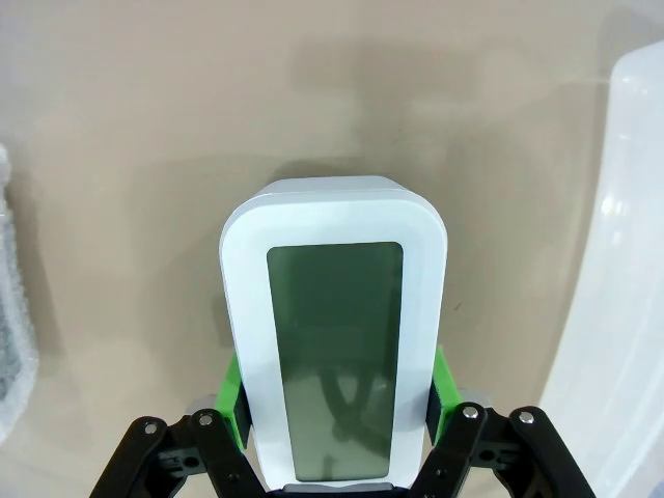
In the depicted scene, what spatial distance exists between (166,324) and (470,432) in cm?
15.4

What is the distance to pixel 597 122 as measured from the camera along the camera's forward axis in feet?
0.499

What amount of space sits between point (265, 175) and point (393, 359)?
94mm

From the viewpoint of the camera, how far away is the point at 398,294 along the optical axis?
105 millimetres

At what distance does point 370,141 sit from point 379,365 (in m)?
0.093

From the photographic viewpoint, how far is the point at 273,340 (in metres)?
0.109

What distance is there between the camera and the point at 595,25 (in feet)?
0.442

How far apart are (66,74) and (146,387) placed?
0.177 m

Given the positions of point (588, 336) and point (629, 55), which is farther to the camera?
point (588, 336)

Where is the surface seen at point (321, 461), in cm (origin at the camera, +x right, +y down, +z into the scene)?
(-0.4, 7.8, 12.9)

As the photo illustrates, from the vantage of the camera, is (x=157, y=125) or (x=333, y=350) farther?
(x=157, y=125)

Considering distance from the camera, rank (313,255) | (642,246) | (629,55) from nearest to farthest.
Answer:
1. (313,255)
2. (629,55)
3. (642,246)

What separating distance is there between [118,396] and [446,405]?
195mm

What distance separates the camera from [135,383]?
19.3cm

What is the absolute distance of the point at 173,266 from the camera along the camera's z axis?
6.73 inches

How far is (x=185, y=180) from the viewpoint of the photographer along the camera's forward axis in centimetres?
15.8

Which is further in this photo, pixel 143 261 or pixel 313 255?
pixel 143 261

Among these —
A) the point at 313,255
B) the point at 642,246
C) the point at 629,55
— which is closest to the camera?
the point at 313,255

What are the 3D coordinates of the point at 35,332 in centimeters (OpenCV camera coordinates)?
(-18.6, 4.8, 18.1)

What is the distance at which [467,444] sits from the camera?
3.31 inches

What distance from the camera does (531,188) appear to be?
0.164 metres

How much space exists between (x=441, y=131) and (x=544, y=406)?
18.4 cm

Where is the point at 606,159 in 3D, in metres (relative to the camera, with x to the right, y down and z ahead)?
(0.142, -0.051, 0.155)
